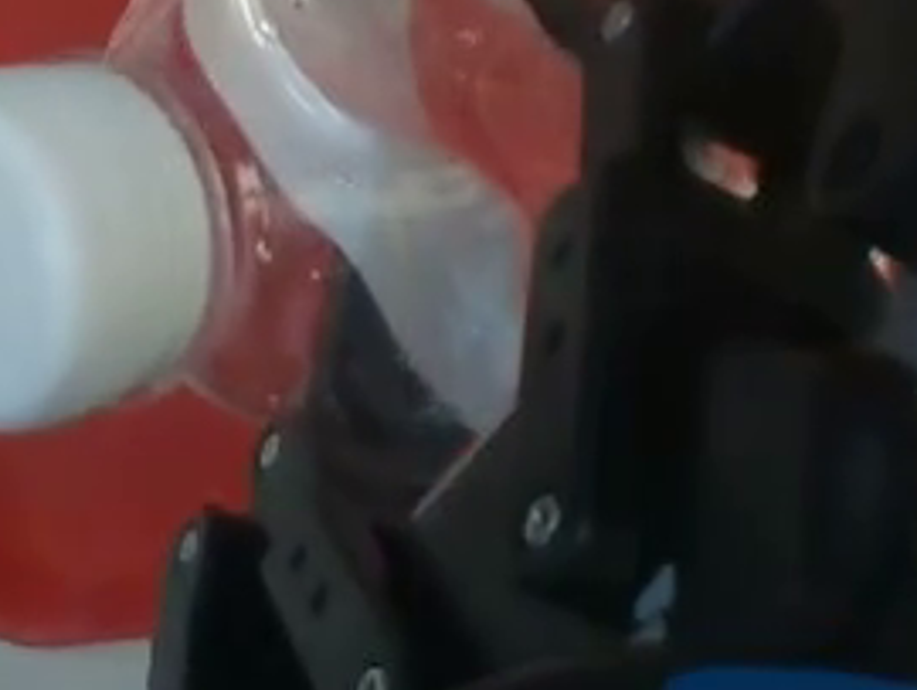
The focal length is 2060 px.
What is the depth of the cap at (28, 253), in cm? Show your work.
Real size ≈ 4.3 cm
Edge pixels: (8, 65), (48, 427)
Apparent size = √((48 − 8)² + (427 − 65)²) = 364 px
Distance from the camera = focal length × real size / apparent size = 2060 × 4.3 / 364 = 24.3 cm
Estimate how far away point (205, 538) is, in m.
0.248
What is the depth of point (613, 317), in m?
0.217
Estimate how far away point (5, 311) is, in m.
0.239
